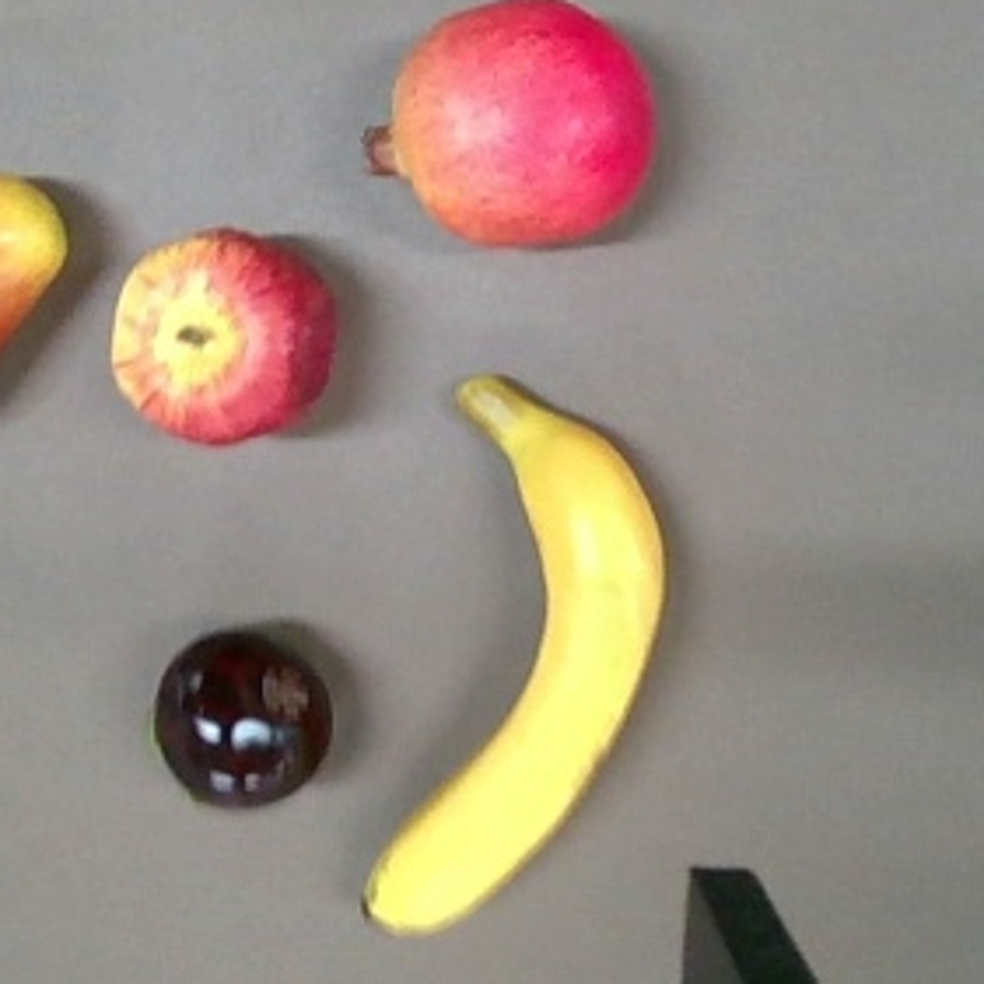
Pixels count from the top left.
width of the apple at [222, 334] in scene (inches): 2.7
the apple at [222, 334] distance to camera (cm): 41.0
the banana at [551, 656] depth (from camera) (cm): 43.0
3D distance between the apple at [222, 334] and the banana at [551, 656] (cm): 14.5
